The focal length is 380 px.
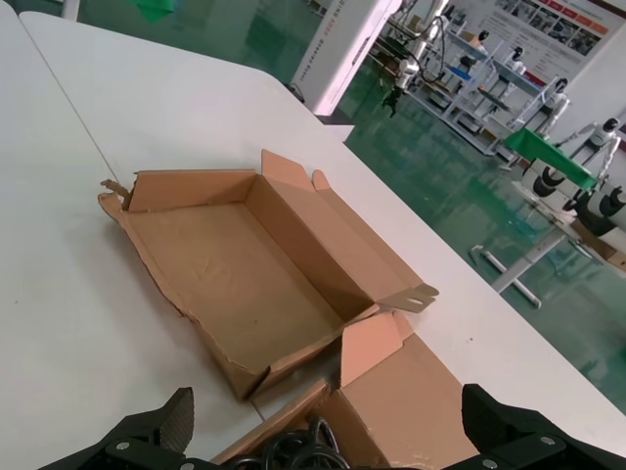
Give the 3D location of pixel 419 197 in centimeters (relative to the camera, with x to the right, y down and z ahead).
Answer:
(76.3, -28.9, 279.4)

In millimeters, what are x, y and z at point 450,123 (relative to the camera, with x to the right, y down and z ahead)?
(1561, -1297, 4380)

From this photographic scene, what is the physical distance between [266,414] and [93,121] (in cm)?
43.5

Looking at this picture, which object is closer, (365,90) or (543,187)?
(543,187)

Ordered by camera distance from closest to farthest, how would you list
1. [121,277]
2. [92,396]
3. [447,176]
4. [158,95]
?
[92,396]
[121,277]
[158,95]
[447,176]

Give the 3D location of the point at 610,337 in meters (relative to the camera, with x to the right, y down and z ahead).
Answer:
(1.943, 0.658, 2.482)

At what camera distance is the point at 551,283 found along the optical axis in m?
2.674

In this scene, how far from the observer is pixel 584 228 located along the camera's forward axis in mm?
1348

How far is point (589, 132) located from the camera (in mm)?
3526

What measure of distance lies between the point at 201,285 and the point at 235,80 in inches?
24.21

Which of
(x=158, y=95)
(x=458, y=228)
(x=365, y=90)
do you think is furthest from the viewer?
(x=365, y=90)

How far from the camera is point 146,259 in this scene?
1.095ft

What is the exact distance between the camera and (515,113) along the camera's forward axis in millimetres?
3935

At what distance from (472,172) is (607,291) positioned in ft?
5.007

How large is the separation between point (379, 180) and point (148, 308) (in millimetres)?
593

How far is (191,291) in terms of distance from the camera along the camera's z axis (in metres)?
0.377

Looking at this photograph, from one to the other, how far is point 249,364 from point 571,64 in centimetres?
466.6

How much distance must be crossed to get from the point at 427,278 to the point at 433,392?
24.1 cm

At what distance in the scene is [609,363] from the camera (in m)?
2.198

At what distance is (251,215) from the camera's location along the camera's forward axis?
0.519 m

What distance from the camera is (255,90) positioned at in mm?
875

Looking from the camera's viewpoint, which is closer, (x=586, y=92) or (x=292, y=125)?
(x=292, y=125)

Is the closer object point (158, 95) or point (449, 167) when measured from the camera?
point (158, 95)
